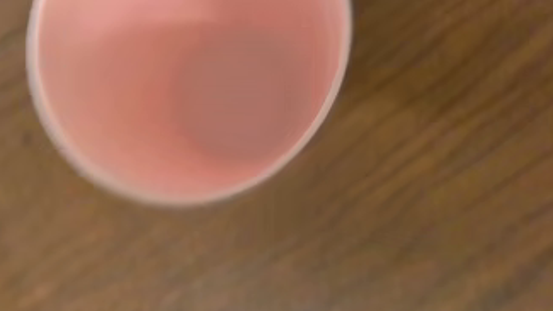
How distant is pixel (383, 214) from pixel (502, 121), in centimeters? Just the number.
=> 5.1
Is pixel (101, 305) less than 10 cm out from the lens?
=> No.
Give me the range from the camera to pixel (286, 247). Measure in centimeters. Just the number.
=> 20.7
How far is it from pixel (507, 172) over to pixel (290, 197), in centimeters? Just the number.
=> 7.5
How far is pixel (507, 172) from where the picture was taken, in centimeters? Just the number.
=> 20.3
Please determine how far apart pixel (347, 218) and pixel (286, 247) are. Measure in centimeters. Just the number.
=> 2.5
